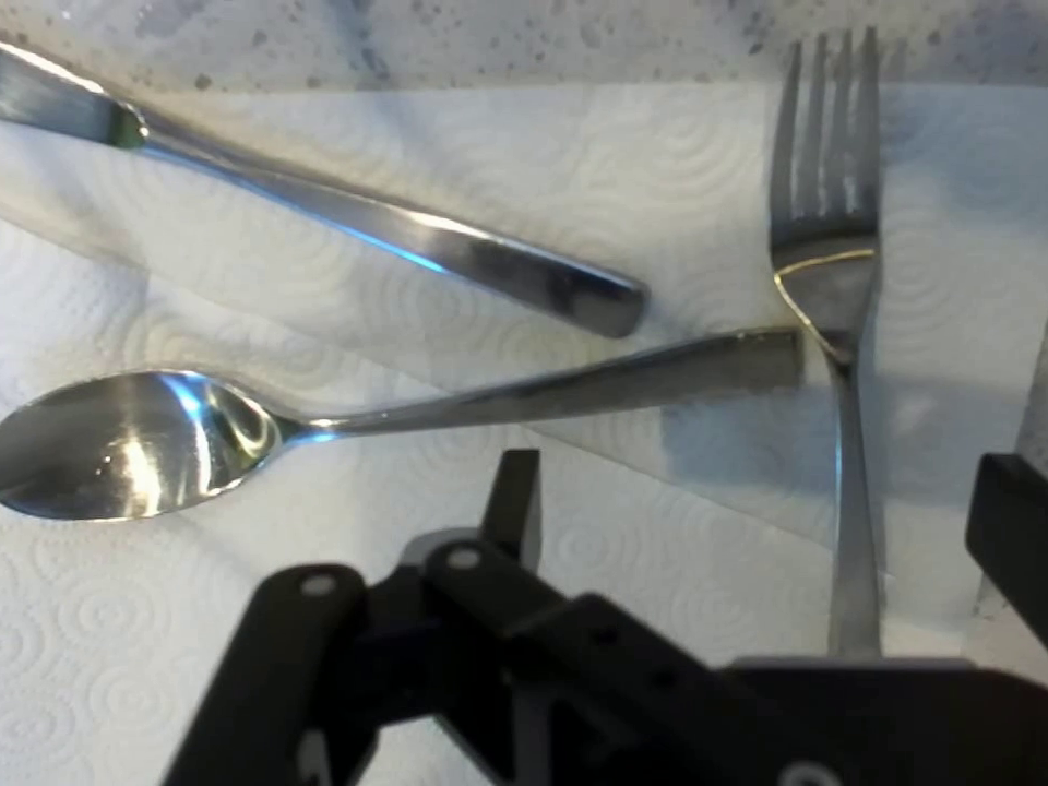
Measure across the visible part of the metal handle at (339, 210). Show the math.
Actual span ≈ 12.1 cm
Opposite edges: (144, 142), (641, 315)
Apparent span = √((641 - 144)² + (315 - 142)²) = 526 px
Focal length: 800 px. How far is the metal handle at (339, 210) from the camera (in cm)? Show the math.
Distance = focal length · actual span / apparent span = 800 · 12.1 / 526 = 18.4 cm
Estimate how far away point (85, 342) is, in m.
0.198
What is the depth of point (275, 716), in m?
0.084
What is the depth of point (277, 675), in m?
0.090
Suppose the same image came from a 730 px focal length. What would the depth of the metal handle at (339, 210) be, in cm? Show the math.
Distance = focal length · actual span / apparent span = 730 · 12.1 / 526 = 16.8 cm
